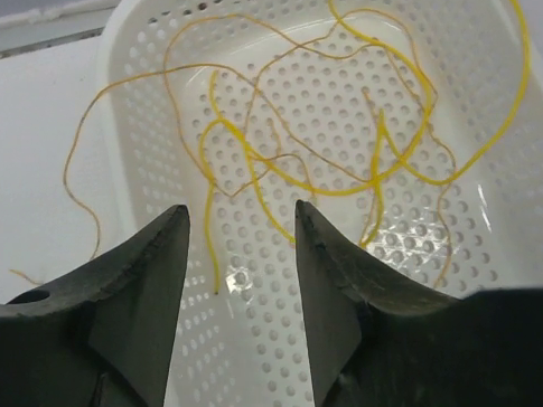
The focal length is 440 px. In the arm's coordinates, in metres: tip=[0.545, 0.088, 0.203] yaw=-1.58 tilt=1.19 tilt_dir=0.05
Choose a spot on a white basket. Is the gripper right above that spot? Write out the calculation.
White basket: at (529, 214)
Going straight down, the gripper lands at: (282, 257)
Gap right in the picture: about 0.152 m
Gap up in the picture: about 0.019 m
Picture right, in the arm's axes = (cos(yaw), sin(yaw)) = (cos(-1.58), sin(-1.58)) = (-0.009, -1.000)
Picture up, in the arm's axes = (-sin(yaw), cos(yaw)) = (1.000, -0.009)
Move = gap right * picture right + gap up * picture up = 0.152 * (-0.009, -1.000) + 0.019 * (1.000, -0.009) = (0.018, -0.152) m
New position = tip + move = (0.545, 0.088) + (0.018, -0.152) = (0.563, -0.064) m
Length of the move = sqrt(0.018^2 + (-0.152)^2) = 0.153 m
Lined up (within 0.02 m)? 0.153 >= 0.02, so no
